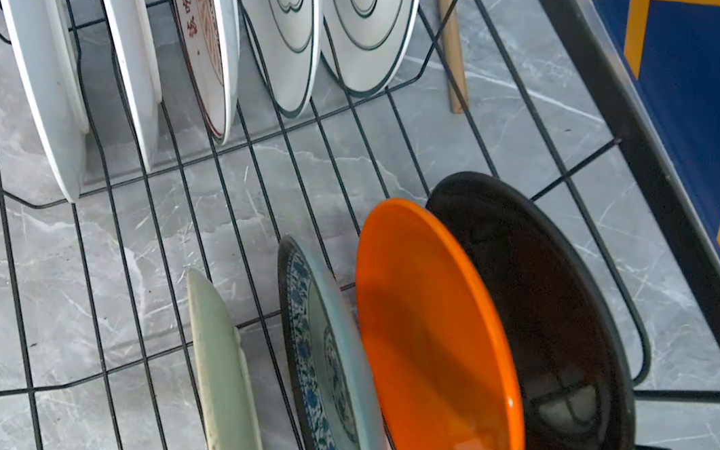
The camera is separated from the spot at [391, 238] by 25.2 centimetres.
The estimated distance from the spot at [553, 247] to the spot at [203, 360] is 14.4 centimetres.
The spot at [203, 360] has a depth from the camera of 16.4 centimetres.
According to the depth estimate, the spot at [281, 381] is 29.6 centimetres from the camera.
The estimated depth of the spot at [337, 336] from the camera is 16.7 centimetres.
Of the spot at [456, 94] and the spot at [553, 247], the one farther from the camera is the spot at [456, 94].
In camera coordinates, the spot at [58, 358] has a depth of 28.8 centimetres.
